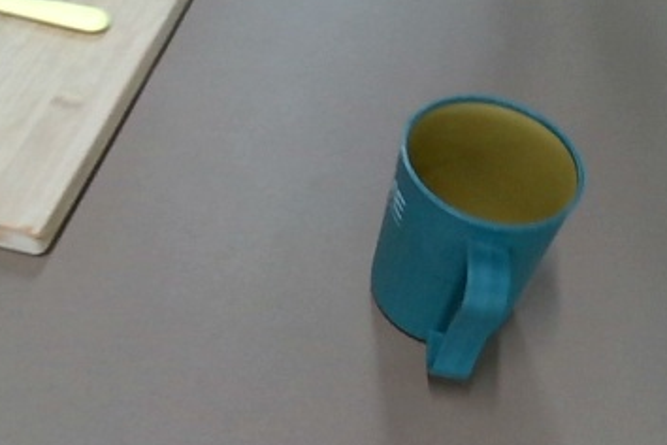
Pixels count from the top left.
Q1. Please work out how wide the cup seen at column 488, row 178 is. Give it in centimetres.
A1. Looks like 7 centimetres.

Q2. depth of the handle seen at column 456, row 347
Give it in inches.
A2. 13 inches from the camera.

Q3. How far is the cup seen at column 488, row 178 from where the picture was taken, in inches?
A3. I'd estimate 14 inches.

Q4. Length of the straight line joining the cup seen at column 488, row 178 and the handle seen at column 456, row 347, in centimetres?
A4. Looks like 9 centimetres.

